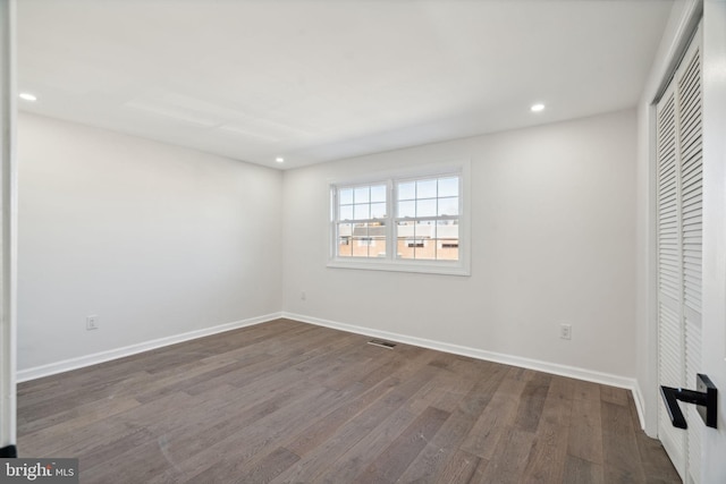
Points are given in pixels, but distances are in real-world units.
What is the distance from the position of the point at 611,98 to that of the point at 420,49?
5.72 feet

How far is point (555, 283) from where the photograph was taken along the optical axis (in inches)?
123

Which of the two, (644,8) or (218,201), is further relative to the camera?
(218,201)

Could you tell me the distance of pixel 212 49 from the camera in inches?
78.5

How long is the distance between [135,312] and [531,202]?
14.4 feet

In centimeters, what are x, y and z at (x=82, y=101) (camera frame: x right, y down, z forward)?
(-235, -118, 271)

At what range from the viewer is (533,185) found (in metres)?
3.22

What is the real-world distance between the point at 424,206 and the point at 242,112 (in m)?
2.27

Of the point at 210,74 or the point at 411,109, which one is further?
the point at 411,109

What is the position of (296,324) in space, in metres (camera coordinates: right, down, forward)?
(-0.99, 1.24, 4.85)

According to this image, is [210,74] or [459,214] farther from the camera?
[459,214]

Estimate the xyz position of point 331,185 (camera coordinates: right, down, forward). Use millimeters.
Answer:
(-460, -837, 4785)

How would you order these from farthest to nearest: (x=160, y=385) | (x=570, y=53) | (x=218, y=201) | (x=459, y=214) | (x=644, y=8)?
1. (x=218, y=201)
2. (x=459, y=214)
3. (x=160, y=385)
4. (x=570, y=53)
5. (x=644, y=8)

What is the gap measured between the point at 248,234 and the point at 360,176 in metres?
1.87

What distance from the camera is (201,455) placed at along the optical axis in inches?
75.0

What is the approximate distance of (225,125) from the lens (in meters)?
3.27

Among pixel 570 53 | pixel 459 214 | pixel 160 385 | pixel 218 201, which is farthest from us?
pixel 218 201

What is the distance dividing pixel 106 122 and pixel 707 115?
13.9 ft

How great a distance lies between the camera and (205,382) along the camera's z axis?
2883mm

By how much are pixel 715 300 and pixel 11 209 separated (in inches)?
57.4

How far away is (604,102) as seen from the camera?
268 cm

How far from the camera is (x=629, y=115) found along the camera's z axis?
2801 millimetres

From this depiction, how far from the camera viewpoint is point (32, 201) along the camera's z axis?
2965 mm
